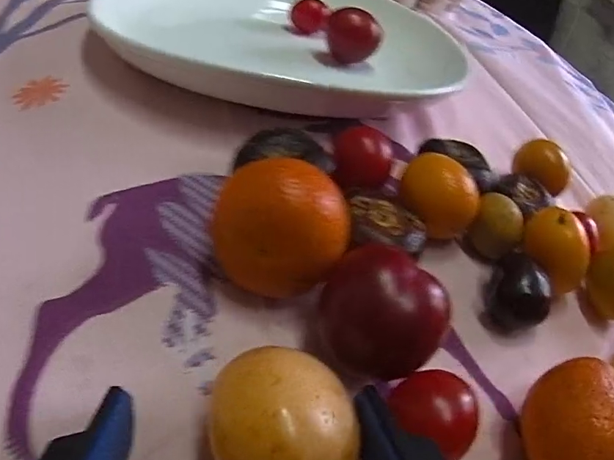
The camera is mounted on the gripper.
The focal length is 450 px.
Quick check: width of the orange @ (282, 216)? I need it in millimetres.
43
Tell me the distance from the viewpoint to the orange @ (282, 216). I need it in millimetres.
130
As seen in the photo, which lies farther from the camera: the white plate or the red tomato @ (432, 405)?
white plate
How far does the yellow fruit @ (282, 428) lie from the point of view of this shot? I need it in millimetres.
95
